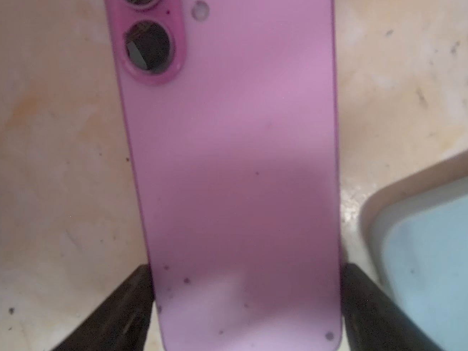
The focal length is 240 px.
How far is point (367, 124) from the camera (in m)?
0.087
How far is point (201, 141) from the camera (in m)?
0.081
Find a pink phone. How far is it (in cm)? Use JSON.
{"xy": [219, 1], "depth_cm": 7.4}
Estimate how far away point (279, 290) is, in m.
0.089
